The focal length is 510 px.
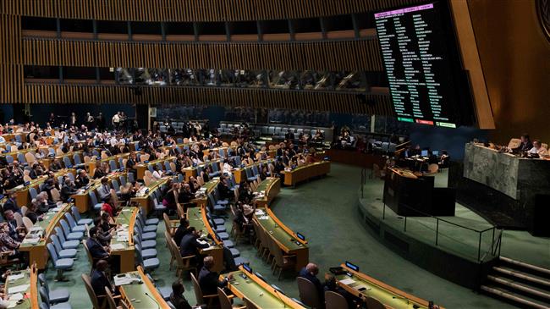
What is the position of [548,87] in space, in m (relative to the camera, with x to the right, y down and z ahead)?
(6.39, -1.56, 11.98)

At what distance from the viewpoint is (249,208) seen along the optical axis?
1180 cm

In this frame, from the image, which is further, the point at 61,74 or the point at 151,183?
the point at 61,74

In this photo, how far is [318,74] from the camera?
2308 centimetres

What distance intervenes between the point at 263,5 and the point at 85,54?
897 centimetres

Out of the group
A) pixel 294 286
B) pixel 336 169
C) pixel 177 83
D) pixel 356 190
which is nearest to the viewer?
pixel 294 286

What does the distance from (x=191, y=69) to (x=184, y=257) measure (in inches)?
699

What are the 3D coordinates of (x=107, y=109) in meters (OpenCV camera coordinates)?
(-9.42, -2.52, 28.78)

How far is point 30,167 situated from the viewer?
14742mm

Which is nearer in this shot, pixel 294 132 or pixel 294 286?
pixel 294 286

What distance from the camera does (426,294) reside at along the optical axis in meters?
9.12

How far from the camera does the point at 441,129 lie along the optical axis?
20.3 m

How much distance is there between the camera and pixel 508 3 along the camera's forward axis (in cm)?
1344

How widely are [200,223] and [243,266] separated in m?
2.63

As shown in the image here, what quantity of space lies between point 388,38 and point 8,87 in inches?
730

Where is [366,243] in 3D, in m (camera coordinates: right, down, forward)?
(2.14, 2.07, 11.95)

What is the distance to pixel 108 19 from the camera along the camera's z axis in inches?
942

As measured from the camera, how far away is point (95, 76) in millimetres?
26922

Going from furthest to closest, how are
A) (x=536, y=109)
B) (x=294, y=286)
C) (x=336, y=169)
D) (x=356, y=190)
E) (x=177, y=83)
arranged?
1. (x=177, y=83)
2. (x=336, y=169)
3. (x=356, y=190)
4. (x=536, y=109)
5. (x=294, y=286)

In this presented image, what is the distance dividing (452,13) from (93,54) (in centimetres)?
1731

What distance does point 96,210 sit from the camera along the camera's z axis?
1266 cm

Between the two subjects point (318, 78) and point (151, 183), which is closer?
point (151, 183)

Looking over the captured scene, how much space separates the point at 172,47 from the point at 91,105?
6888 millimetres
